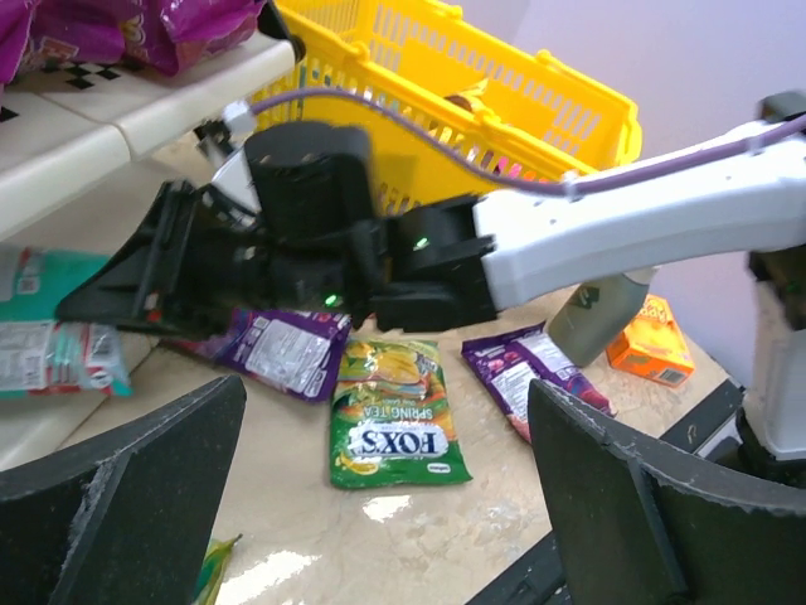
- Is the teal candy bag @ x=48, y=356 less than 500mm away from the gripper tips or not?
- Yes
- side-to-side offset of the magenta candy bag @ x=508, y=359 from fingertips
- 122mm right
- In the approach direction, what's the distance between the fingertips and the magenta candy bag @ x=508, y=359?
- 250mm
